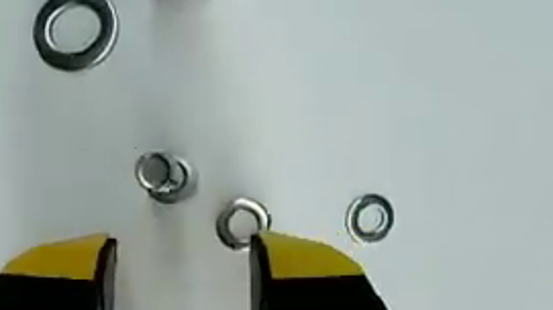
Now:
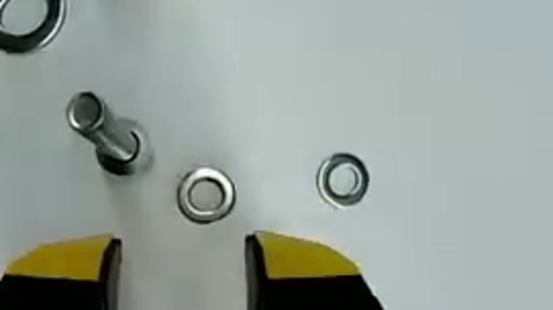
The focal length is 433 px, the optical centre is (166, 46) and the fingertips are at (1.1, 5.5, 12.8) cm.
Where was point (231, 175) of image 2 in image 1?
[268, 206]
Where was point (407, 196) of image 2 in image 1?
[425, 235]
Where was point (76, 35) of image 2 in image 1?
[128, 58]
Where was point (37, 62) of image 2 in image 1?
[88, 81]
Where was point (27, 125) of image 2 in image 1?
[73, 144]
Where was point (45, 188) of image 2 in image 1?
[87, 202]
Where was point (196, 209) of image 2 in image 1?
[234, 236]
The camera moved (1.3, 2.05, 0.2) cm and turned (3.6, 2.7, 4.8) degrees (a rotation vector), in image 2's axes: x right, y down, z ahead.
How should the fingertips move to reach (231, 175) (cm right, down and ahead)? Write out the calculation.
Match in image 1: (268, 206)
Lens distortion: too large to triangulate
Estimated depth ≈ 14.2 cm
Right of the camera ≈ 2.2 cm
Down from the camera ≈ 4.4 cm
Offset = (right, down, depth) - fingertips = (2.2, 4.4, 14.2) - (1.1, 5.5, 12.8) = (1.1, -1.1, 1.4) cm
Between the fingers? maybe
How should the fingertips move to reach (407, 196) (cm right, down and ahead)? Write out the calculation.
Match in image 1: (425, 235)
Lens distortion: too large to triangulate
Estimated depth ≈ 13.3 cm
Right of the camera ≈ 8.7 cm
Down from the camera ≈ 5.5 cm
Offset = (right, down, depth) - fingertips = (8.7, 5.5, 13.3) - (1.1, 5.5, 12.8) = (7.6, 0.0, 0.5) cm
Between the fingers? no
